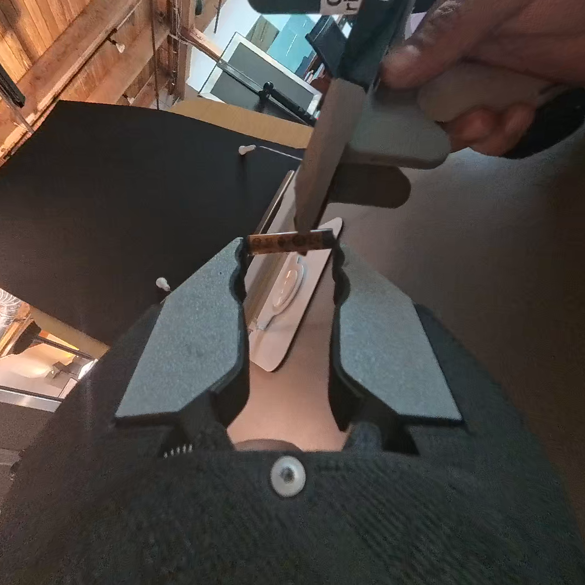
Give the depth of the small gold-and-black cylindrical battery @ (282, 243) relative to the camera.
136 millimeters.
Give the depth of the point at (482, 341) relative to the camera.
157 millimeters.
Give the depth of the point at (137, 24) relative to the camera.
4336 millimeters.
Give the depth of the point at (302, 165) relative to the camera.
132 millimeters.
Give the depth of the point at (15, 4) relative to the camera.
2580 millimeters.
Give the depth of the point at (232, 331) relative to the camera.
84 millimeters.
